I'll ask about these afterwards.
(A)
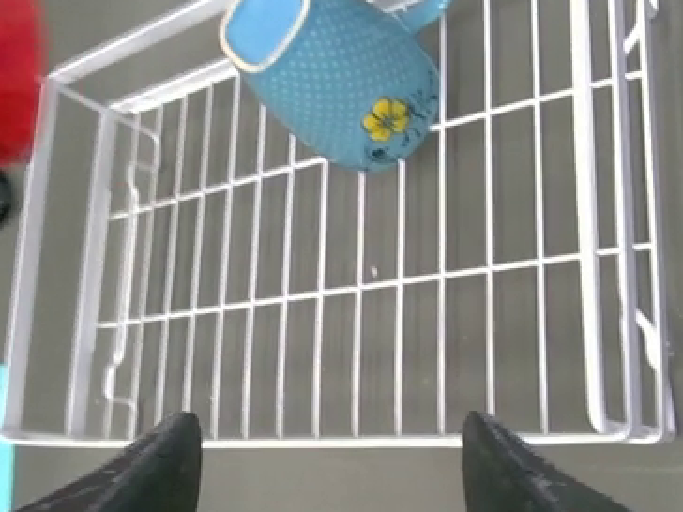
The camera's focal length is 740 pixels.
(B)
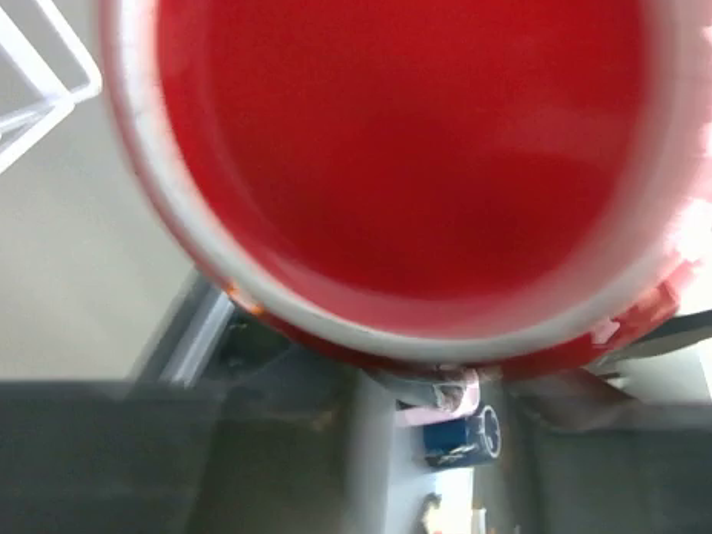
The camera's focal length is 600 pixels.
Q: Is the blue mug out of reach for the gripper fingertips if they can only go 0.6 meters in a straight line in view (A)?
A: no
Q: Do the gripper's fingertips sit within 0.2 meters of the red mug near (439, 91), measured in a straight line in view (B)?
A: yes
